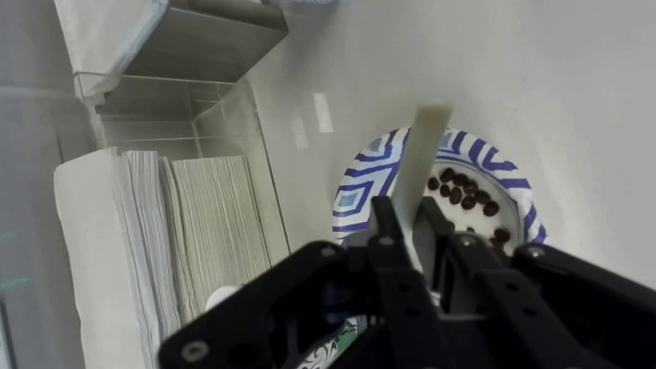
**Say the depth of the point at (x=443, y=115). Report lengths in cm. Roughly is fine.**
About 14 cm from the camera.

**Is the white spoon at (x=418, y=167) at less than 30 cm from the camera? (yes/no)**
yes

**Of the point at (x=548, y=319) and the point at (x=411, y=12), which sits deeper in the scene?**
That's the point at (x=411, y=12).

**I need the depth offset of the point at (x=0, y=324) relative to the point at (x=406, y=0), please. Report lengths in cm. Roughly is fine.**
5 cm, approximately.

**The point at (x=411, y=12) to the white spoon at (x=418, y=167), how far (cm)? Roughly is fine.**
That's roughly 18 cm.

